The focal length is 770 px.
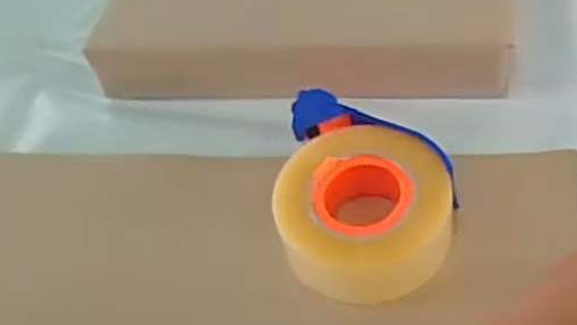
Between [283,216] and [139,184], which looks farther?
[139,184]

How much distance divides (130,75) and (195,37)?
0.089 metres

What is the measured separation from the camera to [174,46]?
2.241ft

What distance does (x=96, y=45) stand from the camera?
0.691 m

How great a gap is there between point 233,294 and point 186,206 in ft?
0.275

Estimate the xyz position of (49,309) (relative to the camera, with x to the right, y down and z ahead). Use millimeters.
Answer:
(-179, 110, 585)

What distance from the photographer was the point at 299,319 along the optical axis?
55.2 cm

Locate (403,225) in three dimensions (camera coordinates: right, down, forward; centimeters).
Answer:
(8.0, 4.4, 53.4)

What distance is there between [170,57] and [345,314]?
292 mm

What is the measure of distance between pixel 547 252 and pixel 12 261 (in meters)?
0.413

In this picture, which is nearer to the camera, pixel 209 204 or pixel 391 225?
pixel 391 225

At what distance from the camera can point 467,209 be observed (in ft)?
1.930

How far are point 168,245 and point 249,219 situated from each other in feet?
0.213

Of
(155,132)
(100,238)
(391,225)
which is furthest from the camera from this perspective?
(155,132)

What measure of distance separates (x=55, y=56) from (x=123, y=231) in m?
0.257

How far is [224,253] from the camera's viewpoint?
1.932 ft

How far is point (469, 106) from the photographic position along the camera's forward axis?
66.4cm

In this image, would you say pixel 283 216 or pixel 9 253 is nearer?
pixel 283 216

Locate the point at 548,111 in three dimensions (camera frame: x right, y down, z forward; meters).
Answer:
(0.224, -0.043, 0.650)

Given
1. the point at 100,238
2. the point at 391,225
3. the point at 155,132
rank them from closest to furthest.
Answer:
the point at 391,225
the point at 100,238
the point at 155,132

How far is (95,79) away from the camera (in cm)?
73.3

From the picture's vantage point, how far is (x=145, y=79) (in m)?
0.728

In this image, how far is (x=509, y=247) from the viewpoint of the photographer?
571mm
